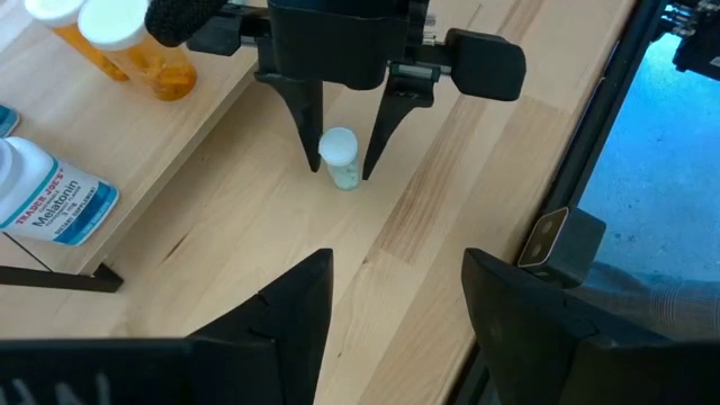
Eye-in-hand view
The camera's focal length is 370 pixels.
- Reading this photo right to left, which comes first, the orange bottle seen at (155,65) or the white cap seen at (339,141)?
- The white cap
- If I put my fingers on the left side of the white cap seen at (339,141), from the camera's view, are they between the white cap seen at (339,141) and the orange bottle seen at (155,65)?
- Yes
